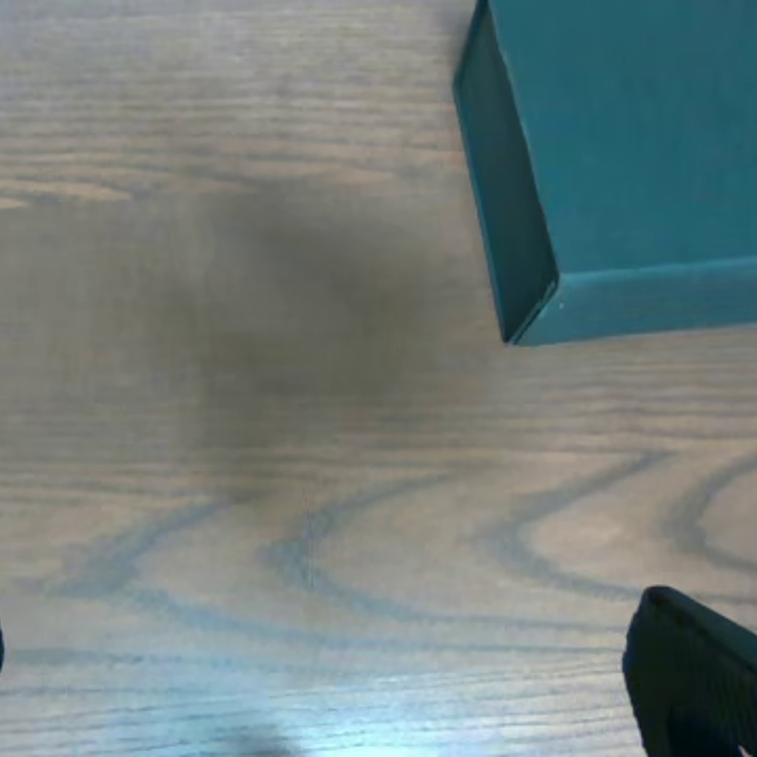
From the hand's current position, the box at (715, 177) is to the right.
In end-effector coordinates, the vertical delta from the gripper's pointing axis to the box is 1.8 cm up.
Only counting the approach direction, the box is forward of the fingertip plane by 25.5 cm.
